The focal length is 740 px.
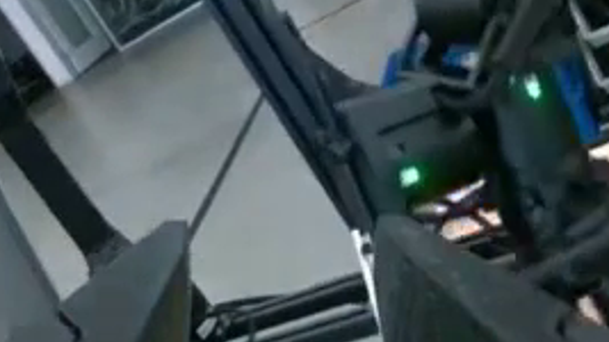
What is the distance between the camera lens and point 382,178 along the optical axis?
15.70 inches

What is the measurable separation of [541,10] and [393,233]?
12.66 inches

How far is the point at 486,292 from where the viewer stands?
8.2 cm

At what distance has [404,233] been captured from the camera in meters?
0.100

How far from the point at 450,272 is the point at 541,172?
0.337 meters

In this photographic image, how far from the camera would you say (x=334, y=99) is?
0.581 meters

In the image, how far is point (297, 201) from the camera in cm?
309.3

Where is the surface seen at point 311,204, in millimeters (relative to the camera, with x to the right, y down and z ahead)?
(15, 129, 3014)

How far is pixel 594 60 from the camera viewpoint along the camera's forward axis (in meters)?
2.179

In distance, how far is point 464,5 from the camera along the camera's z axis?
391 mm

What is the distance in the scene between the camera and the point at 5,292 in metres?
1.242

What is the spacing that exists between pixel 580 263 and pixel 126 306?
368mm

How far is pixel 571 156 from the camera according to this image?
410mm

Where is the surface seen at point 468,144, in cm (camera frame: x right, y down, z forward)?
(8.5, -1.5, 40.6)

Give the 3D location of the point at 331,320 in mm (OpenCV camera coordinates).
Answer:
(22, 139, 712)
